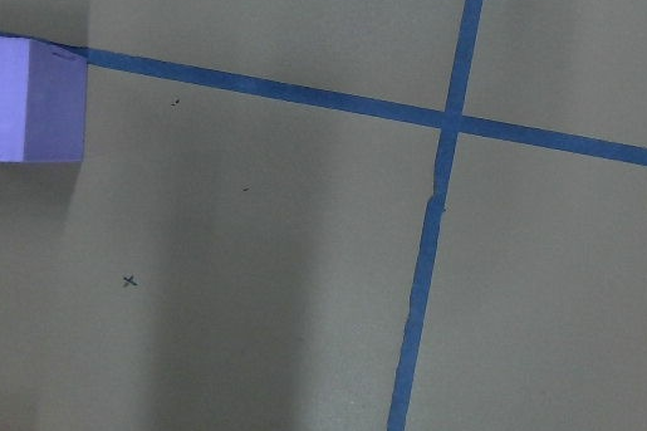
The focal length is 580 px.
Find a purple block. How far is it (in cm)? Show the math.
Position in the image: (18, 91)
Endpoints: (18, 38), (18, 161)
Size in pixels = 161 - 38 = 123 px
Real size: about 5.9 cm
Distance from the camera = focal length * real size / size in pixels = 580 * 5.9 / 123 = 27.8 cm
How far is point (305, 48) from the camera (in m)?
0.336
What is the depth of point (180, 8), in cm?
33.7
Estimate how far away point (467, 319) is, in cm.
33.3
